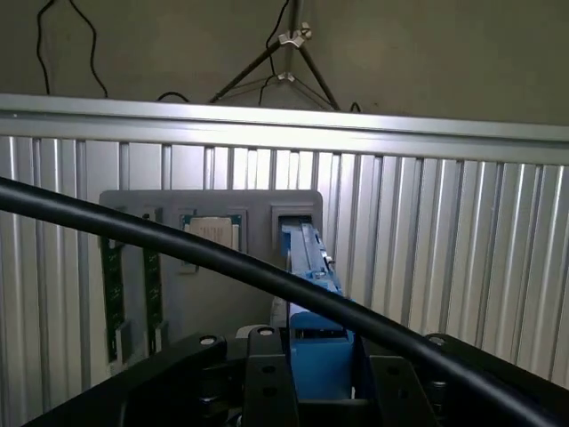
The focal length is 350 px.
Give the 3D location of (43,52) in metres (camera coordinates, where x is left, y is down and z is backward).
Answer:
(0.769, -0.527, -1.104)

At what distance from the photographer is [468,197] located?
1.127ft

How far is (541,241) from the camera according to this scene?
1.155 ft

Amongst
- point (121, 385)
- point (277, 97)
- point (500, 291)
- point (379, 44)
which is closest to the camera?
point (121, 385)

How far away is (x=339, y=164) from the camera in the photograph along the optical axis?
1.101 feet

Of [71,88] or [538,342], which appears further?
[71,88]

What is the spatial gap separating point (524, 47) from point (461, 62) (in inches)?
9.03

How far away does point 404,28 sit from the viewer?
118.4cm

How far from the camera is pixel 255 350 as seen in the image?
0.095 m

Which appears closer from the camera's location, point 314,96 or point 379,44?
point 314,96

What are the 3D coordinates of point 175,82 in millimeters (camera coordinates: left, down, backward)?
(355, -441, -1138)

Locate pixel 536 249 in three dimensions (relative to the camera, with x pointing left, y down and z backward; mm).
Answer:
(-257, 33, -353)

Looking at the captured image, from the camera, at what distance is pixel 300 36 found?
756mm

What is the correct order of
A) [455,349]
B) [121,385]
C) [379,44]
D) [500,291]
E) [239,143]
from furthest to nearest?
1. [379,44]
2. [500,291]
3. [239,143]
4. [455,349]
5. [121,385]

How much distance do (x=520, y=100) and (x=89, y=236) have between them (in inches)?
55.35

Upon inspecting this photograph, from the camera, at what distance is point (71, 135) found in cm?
32.0

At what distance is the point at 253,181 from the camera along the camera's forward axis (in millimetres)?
332

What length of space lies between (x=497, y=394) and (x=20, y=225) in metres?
0.391

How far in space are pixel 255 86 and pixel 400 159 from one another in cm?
85.4

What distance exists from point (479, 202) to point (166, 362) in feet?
1.127

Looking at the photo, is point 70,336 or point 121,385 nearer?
point 121,385

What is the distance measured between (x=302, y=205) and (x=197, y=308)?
0.140 m

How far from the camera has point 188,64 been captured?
1.140 meters
